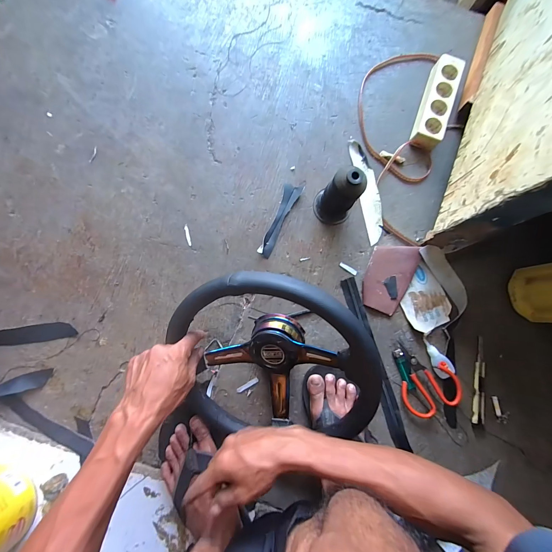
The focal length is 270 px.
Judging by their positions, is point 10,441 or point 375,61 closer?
point 10,441

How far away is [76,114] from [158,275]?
0.385 metres

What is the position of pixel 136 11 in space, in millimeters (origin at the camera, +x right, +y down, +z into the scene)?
(-314, -594, 598)

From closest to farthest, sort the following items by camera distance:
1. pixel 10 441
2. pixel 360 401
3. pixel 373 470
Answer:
pixel 373 470 < pixel 360 401 < pixel 10 441

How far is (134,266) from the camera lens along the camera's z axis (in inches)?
21.01

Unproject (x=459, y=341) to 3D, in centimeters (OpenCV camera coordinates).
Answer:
(38.8, 13.8, 56.2)

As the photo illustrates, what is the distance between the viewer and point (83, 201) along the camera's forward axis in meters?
0.538

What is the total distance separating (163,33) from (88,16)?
166mm

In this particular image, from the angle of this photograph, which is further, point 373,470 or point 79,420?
point 79,420

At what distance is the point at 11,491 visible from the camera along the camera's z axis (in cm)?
43.8

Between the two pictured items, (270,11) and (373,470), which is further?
(270,11)

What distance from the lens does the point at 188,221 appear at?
1.798ft

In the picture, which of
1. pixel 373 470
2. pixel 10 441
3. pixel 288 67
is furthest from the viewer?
pixel 288 67

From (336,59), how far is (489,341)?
2.276 feet

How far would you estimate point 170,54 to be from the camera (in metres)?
0.586

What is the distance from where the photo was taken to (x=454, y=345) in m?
0.556

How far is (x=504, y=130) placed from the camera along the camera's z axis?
0.418 m

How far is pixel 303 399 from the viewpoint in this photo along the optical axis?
52.1cm

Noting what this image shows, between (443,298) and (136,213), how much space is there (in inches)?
25.86

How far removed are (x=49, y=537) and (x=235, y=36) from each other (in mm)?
866

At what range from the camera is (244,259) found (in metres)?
0.545

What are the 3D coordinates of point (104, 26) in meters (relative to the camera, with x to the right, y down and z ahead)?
(-0.378, -0.548, 0.586)

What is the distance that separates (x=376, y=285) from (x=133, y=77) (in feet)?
2.236
